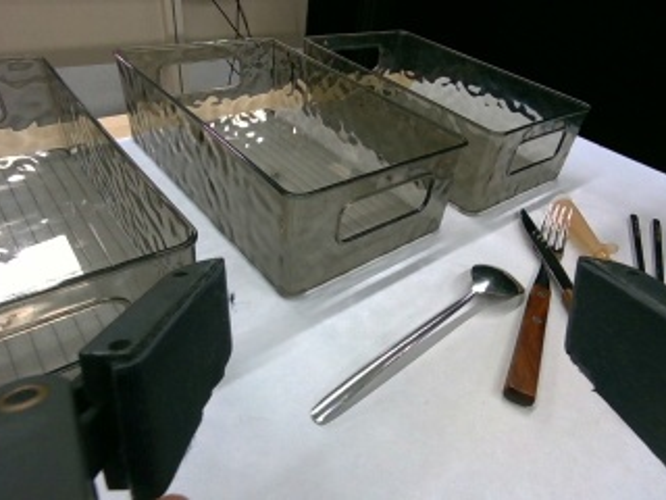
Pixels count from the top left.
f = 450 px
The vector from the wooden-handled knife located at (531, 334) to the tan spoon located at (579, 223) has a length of 5.7 inches.
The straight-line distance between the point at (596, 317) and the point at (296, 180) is 13.0 inches.
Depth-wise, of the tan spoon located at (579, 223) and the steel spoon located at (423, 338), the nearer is the steel spoon.
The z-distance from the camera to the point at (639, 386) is 2.9 inches.
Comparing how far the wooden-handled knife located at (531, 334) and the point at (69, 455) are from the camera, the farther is the wooden-handled knife located at (531, 334).
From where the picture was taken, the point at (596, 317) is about 3.3 inches away.
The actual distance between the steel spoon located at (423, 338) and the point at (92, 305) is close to 6.8 inches.
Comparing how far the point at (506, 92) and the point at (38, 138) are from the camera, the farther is the point at (506, 92).
